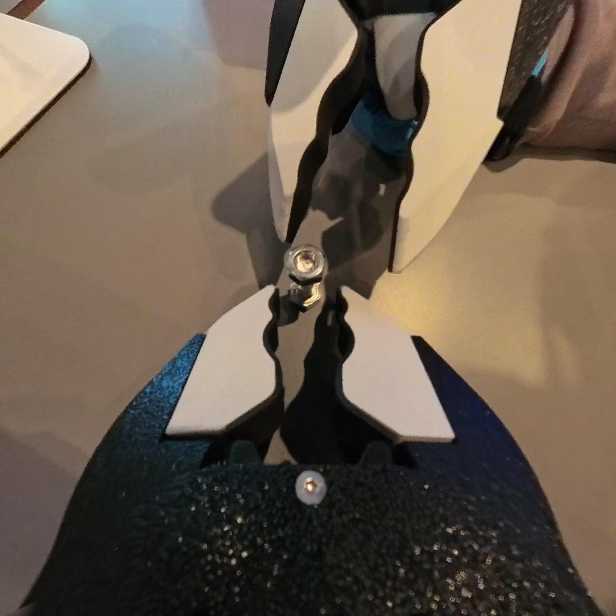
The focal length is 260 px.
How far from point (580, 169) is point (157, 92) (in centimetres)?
31.9

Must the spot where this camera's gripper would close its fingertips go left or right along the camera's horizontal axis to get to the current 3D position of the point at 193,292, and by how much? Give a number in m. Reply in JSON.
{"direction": "left", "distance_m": 0.068}

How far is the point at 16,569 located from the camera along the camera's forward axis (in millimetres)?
115

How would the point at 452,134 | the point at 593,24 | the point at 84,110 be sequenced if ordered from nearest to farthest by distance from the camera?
the point at 452,134
the point at 593,24
the point at 84,110

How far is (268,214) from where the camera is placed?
0.171 meters

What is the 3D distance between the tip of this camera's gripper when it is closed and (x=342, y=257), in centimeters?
3.6

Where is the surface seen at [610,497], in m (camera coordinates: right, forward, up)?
(0.144, 0.123, -0.090)

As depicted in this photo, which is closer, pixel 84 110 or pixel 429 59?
pixel 429 59

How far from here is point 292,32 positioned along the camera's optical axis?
0.103 metres

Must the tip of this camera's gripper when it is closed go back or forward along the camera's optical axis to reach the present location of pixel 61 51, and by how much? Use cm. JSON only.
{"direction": "forward", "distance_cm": 6.9}

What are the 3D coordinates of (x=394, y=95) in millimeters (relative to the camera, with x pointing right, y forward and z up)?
(43, 128, 106)

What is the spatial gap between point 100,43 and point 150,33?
0.043 metres

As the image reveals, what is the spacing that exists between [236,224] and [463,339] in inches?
6.07

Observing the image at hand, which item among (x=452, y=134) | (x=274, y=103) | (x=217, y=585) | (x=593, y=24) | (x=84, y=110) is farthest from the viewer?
(x=84, y=110)

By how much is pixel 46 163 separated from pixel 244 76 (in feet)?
0.527

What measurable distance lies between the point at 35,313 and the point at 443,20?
235 mm

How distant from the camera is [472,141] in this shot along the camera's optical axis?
85 mm

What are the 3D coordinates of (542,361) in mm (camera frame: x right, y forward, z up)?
(129, 142, -29)

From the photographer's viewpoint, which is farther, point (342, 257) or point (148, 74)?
point (148, 74)

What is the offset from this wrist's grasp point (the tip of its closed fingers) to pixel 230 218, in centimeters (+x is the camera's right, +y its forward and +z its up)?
(-5.1, 2.6, 4.9)

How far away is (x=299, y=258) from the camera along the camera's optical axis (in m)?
0.114

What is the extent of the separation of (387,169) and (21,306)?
0.807 ft

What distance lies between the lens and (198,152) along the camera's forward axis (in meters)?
0.186

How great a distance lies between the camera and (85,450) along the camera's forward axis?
0.129m

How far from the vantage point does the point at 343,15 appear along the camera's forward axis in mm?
97

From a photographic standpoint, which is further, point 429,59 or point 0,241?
point 0,241

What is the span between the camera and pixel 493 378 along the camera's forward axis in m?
0.140
